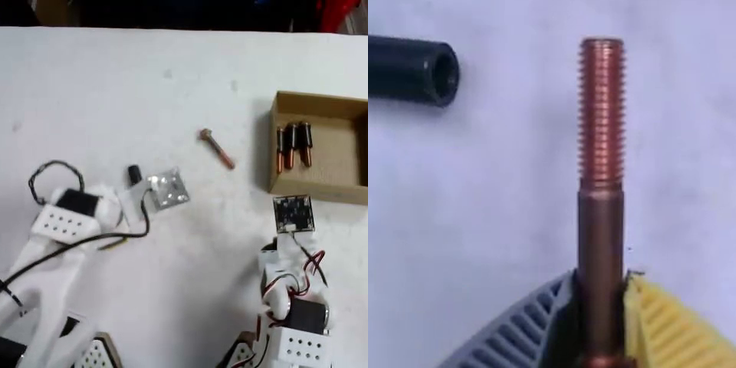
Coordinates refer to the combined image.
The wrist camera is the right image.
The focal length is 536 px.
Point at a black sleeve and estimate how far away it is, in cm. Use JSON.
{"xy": [386, 68], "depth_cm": 14.8}
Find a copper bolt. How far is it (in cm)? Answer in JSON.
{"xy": [601, 157], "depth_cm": 11.4}
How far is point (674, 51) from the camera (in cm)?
14.9
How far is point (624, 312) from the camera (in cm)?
11.9
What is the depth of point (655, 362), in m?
0.10
